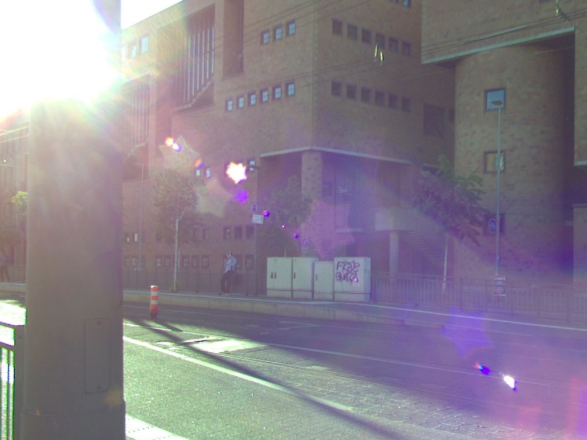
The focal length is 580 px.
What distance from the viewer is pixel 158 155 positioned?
4821cm

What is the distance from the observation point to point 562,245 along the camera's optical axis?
31.5 meters

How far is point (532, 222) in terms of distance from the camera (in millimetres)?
30302

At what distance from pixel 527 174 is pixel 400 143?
1123 cm

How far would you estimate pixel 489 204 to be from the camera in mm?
31022

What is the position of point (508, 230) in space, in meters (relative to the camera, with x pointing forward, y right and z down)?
(30.44, 11.42, 0.54)

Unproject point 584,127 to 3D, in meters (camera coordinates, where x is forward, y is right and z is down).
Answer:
(28.17, 14.28, -4.40)

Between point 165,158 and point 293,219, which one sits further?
point 165,158

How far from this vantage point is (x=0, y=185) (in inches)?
2718

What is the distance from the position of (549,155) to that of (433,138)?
39.5 feet

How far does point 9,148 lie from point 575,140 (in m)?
59.8

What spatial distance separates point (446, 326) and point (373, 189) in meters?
30.9

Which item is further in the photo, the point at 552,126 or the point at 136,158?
the point at 136,158

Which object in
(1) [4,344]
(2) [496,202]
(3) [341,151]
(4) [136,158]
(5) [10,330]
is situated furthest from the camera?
(4) [136,158]

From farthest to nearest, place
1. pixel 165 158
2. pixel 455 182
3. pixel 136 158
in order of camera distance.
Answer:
1. pixel 136 158
2. pixel 165 158
3. pixel 455 182

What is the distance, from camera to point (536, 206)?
3036 centimetres

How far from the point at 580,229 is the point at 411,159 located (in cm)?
1470

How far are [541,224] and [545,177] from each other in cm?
245

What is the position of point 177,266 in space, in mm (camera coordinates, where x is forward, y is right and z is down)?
(45479, -8932, 3548)

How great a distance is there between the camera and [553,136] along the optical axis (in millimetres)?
31075

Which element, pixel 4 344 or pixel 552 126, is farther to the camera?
pixel 552 126

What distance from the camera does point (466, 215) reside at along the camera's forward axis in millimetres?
26777

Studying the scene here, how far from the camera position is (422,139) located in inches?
1631
